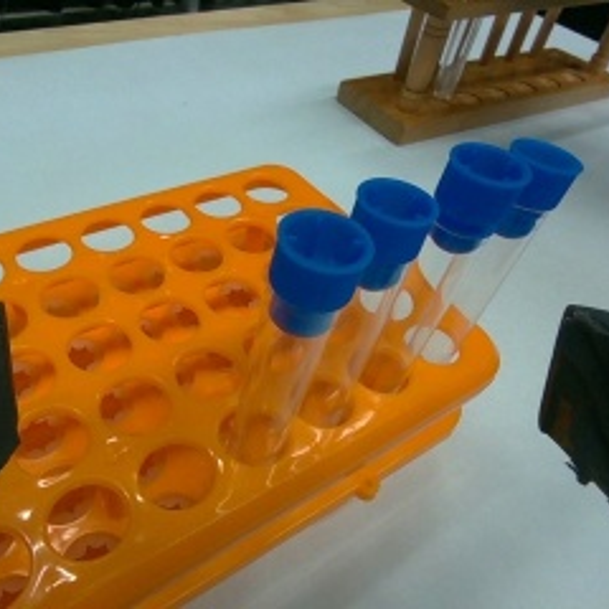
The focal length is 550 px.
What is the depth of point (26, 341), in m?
0.15
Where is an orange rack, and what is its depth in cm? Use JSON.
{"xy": [123, 516], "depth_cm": 12.5}
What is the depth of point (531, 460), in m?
0.20
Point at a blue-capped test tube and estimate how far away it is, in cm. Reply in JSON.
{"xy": [326, 249], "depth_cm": 9.6}
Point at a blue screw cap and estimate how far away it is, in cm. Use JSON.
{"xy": [485, 178], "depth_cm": 11.5}
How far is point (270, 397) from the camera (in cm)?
11.8
